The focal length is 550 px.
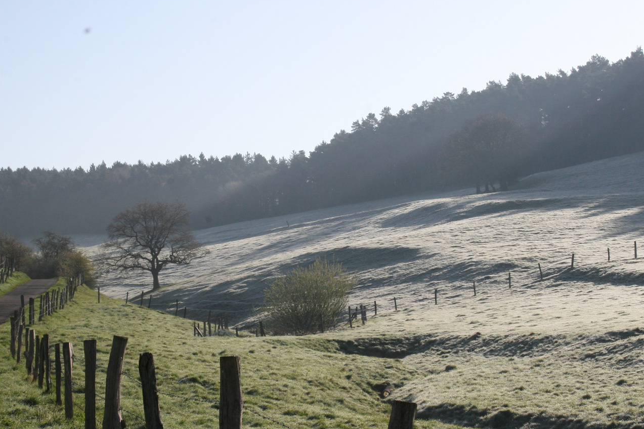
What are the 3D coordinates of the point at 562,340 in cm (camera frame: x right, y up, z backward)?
(1055, -556, -2431)

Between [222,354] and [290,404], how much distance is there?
7.54 m

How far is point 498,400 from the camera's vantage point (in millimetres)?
18383

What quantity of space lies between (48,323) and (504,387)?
74.1 ft

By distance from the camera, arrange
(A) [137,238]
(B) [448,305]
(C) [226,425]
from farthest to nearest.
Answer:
(A) [137,238] → (B) [448,305] → (C) [226,425]

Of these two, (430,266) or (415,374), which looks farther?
(430,266)

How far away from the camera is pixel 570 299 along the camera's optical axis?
115 feet

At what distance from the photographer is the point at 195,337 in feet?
102

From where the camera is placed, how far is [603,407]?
53.6 ft

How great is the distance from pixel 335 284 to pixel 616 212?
41.6 m

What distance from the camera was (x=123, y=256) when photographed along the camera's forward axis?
74.9 metres

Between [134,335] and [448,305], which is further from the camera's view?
[448,305]

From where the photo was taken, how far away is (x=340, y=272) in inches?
1843

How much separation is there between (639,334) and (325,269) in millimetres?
22914

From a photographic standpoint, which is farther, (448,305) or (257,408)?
(448,305)

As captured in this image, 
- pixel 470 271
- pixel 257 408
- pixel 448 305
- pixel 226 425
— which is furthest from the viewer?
pixel 470 271

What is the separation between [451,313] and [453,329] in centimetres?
611

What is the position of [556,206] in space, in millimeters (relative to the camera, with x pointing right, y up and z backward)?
(31404, 1053, -74878)

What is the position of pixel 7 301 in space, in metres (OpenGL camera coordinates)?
(-22.42, -6.24, -38.61)

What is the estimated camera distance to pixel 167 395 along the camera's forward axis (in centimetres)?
1657

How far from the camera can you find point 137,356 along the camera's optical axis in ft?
68.3

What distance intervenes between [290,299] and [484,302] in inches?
542

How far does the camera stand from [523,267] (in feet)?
154
